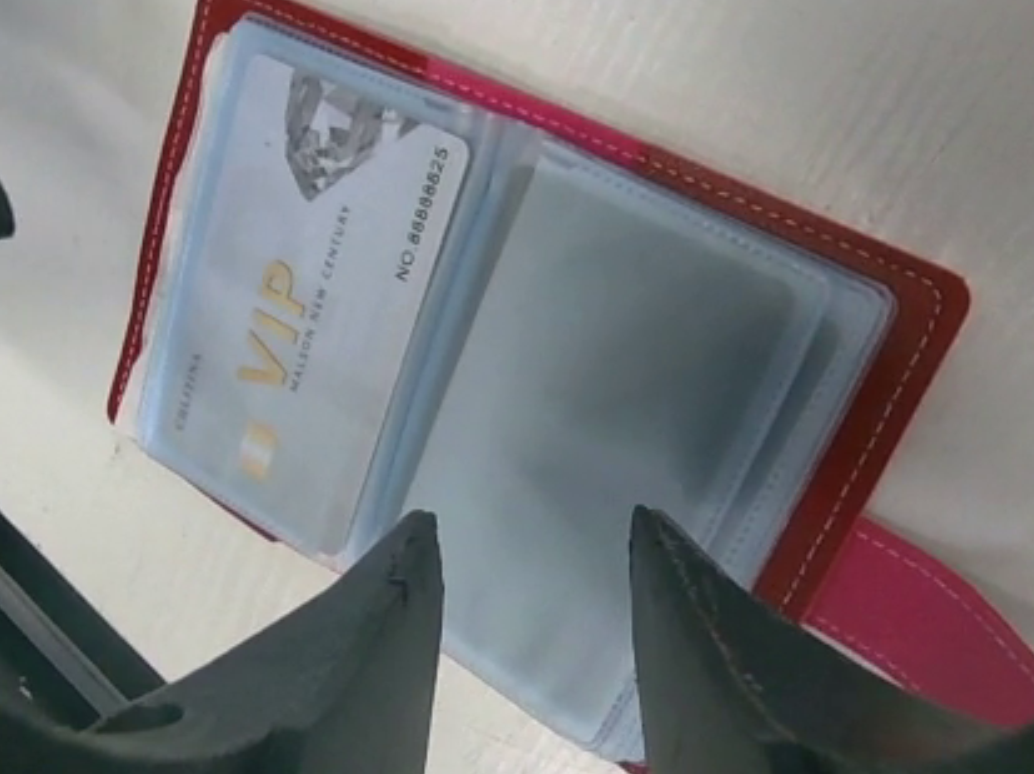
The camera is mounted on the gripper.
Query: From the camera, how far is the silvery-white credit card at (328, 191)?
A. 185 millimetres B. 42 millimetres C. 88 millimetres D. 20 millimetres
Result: A
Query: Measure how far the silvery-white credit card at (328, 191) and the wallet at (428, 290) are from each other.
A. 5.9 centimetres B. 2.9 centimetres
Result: B
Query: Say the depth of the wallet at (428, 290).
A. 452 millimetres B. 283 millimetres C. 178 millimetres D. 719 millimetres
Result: C
